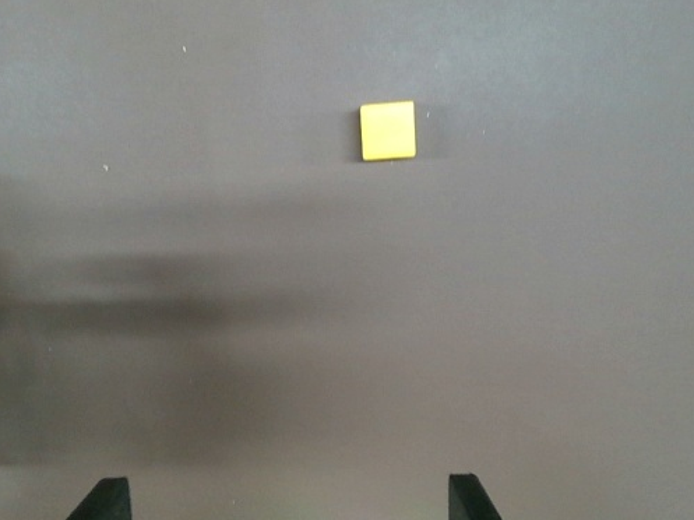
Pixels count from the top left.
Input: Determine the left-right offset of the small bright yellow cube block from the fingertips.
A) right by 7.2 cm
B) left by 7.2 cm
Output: A
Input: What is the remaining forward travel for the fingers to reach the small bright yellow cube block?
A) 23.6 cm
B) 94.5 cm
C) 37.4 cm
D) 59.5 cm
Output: C
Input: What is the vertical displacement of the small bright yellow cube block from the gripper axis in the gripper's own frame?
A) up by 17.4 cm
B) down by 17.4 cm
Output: A
